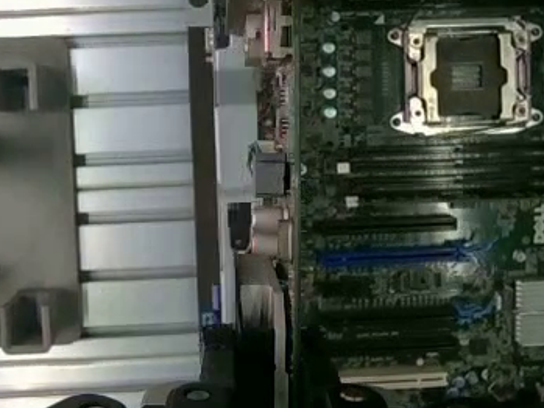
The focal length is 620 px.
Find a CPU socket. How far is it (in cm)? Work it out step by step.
Position in the image: (465, 63)
Edge pixels: (405, 77), (529, 74)
Size in the image = sqrt((529 - 405)**2 + (77 - 74)**2) = 124 px
Physical size ~ 8.2 cm
Depth = focal length * physical size / size in the image = 620 * 8.2 / 124 = 41.0 cm
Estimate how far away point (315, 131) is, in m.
0.401
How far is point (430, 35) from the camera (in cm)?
39.4
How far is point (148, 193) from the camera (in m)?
0.420
